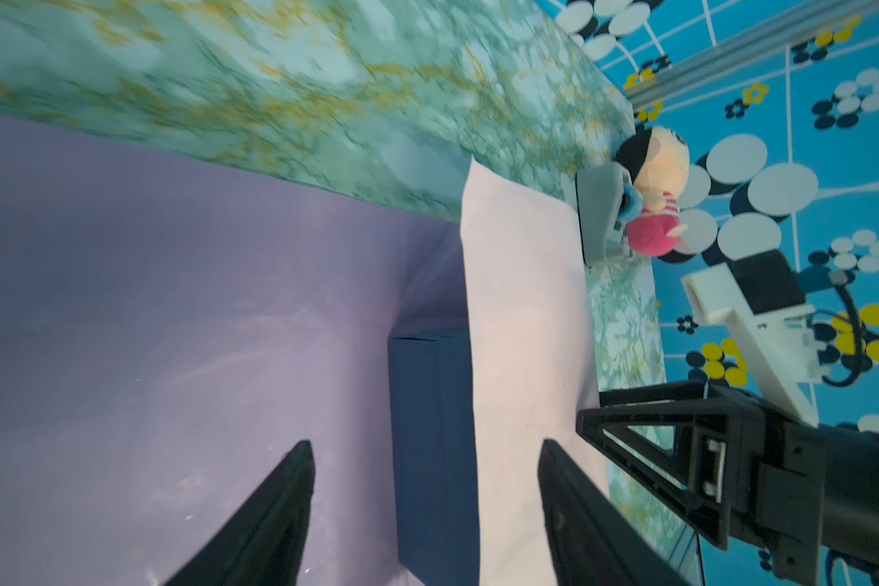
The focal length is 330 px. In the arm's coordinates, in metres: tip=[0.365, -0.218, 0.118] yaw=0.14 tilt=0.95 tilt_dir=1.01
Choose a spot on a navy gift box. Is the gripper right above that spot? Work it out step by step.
Navy gift box: at (433, 442)
Going straight down, the gripper lands at: (283, 406)
Offset right in the picture ≈ 0.067 m
Offset up in the picture ≈ -0.022 m
Picture right, in the arm's axes = (cos(yaw), sin(yaw)) = (cos(0.14), sin(0.14)) = (0.990, 0.140)
Picture up, in the arm's axes = (-sin(yaw), cos(yaw)) = (-0.140, 0.990)
Move = offset right × picture right + offset up × picture up = 0.067 × (0.990, 0.140) + (-0.022) × (-0.140, 0.990) = (0.069, -0.012) m
Goal = tip + move = (0.365, -0.218) + (0.069, -0.012) = (0.434, -0.230) m
Length of the move = √(0.069² + (-0.012)²) = 0.070 m
Lined up (within 0.02 m)? 0.070 ≥ 0.02, so no
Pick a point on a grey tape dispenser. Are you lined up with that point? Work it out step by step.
Grey tape dispenser: at (599, 215)
Going straight down, the gripper lands at: (283, 406)
Offset right in the picture ≈ 0.355 m
Offset up in the picture ≈ 0.166 m
Picture right, in the arm's axes = (cos(yaw), sin(yaw)) = (cos(0.14), sin(0.14)) = (0.990, 0.140)
Picture up, in the arm's axes = (-sin(yaw), cos(yaw)) = (-0.140, 0.990)
Move = offset right × picture right + offset up × picture up = 0.355 × (0.990, 0.140) + 0.166 × (-0.140, 0.990) = (0.328, 0.214) m
Goal = tip + move = (0.365, -0.218) + (0.328, 0.214) = (0.693, -0.004) m
Length of the move = √(0.328² + 0.214²) = 0.392 m
Lined up (within 0.02 m)? 0.392 ≥ 0.02, so no
